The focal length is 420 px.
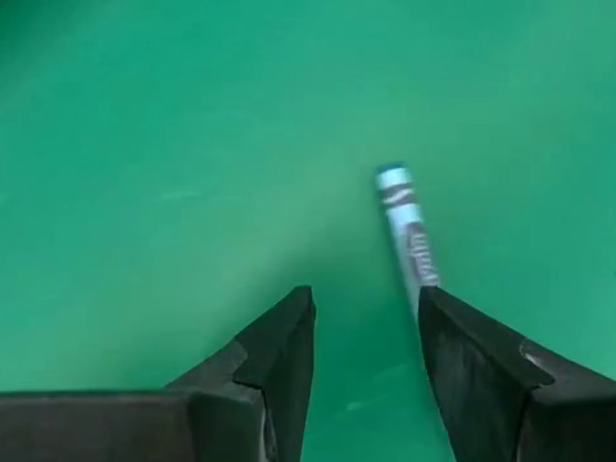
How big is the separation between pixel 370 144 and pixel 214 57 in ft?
0.193

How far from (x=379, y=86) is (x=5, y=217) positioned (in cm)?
12.3

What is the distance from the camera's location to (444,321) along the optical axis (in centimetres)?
8.5

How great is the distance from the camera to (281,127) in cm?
13.6

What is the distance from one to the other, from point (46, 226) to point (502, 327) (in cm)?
12.7

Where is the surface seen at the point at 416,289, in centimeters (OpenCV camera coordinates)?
(3.3, 1.8, 12.4)

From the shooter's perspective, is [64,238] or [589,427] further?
[64,238]

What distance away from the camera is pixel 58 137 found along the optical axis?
0.132 m

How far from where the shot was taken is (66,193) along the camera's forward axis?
129 mm

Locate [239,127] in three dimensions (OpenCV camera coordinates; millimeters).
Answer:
(-22, -33, 136)

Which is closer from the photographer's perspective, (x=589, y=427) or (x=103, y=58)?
(x=589, y=427)

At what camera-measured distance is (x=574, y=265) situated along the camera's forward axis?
0.434 ft

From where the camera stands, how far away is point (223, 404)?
43 mm

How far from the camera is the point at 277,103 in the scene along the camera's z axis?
0.138 meters

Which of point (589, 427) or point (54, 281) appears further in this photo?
point (54, 281)

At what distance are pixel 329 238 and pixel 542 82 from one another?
0.313 ft

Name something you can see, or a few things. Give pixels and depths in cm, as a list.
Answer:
- blue crayon [408,240]: 12.6 cm

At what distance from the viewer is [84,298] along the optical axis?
0.407 ft
